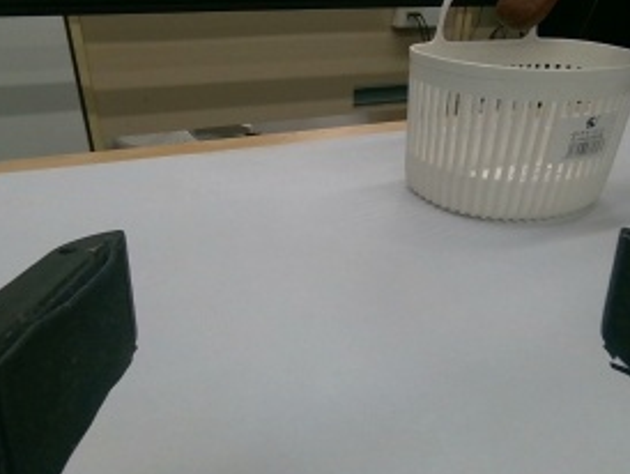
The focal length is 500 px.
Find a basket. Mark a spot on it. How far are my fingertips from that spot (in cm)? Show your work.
Where the fingertips would meet: at (356, 251), depth: about 11.4 cm
Basket: at (520, 102), depth: about 29.3 cm
Ahead = object depth - fingertip depth = 29.3 - 11.4 = 17.9 cm
Right of the fingertips: about 11.2 cm
Down from the fingertips: about -7.6 cm
Total distance = sqrt(ahead^2 + right^2 + down^2) = sqrt(17.9^2 + 11.2^2 + (-7.6)^2) = 22.4 cm
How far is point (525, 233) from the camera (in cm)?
32.2
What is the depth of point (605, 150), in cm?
32.5
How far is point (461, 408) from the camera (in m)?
0.195
